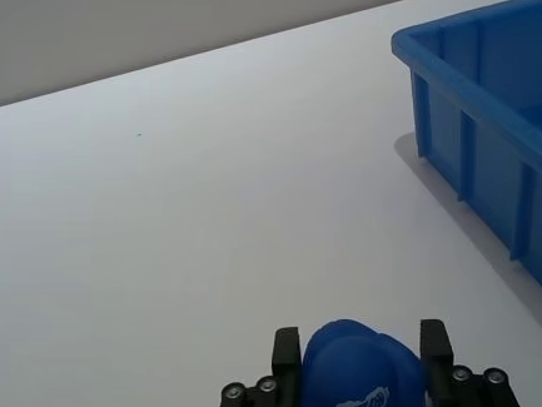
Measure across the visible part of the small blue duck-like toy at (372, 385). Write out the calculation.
Real size ≈ 3.8 cm
Opposite edges: (302, 385), (424, 385)
Apparent size = 424 − 302 = 122 px
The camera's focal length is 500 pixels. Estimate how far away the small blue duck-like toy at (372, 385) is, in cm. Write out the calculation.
Distance = focal length × real size / apparent size = 500 × 3.8 / 122 = 15.6 cm
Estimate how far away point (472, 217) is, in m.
0.24
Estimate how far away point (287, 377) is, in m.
0.15
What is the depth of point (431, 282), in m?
0.22
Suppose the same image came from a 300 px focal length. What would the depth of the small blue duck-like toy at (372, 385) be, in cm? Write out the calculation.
Distance = focal length × real size / apparent size = 300 × 3.8 / 122 = 9.3 cm
